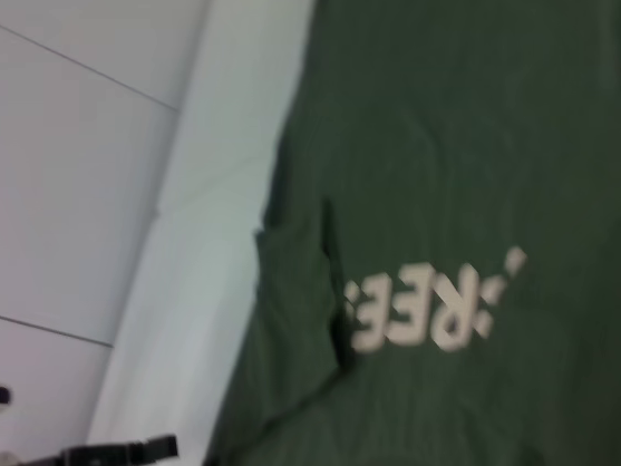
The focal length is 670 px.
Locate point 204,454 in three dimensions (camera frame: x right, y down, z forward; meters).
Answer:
(-0.098, 0.205, 0.629)

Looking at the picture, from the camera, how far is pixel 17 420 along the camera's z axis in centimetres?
91.5

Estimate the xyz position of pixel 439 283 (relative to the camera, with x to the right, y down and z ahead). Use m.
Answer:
(0.082, 0.032, 0.428)

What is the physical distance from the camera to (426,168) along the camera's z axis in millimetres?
481

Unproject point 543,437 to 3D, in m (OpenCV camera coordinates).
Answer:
(0.111, 0.098, 0.320)

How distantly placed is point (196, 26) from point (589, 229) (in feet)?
3.15

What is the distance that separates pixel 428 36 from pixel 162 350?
485mm

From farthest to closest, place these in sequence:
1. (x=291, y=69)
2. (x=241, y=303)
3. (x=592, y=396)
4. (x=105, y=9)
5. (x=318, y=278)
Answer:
1. (x=105, y=9)
2. (x=291, y=69)
3. (x=241, y=303)
4. (x=318, y=278)
5. (x=592, y=396)

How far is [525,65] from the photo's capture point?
1.403 feet

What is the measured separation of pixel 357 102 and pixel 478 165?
19.7 cm

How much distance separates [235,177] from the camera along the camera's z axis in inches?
31.63

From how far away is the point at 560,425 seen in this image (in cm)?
31.3

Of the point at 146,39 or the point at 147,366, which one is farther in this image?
the point at 146,39

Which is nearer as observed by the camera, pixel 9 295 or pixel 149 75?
pixel 9 295

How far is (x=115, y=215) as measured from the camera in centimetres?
103.5

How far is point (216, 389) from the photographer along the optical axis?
0.65 metres

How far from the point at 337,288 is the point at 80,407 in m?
0.59

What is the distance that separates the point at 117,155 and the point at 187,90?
16.4 cm

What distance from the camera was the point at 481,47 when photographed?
1.558 feet

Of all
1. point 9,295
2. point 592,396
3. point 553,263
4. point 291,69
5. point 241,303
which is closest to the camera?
point 592,396

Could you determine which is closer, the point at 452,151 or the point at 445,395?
the point at 445,395

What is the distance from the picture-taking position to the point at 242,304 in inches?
26.37

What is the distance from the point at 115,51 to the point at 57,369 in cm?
49.1
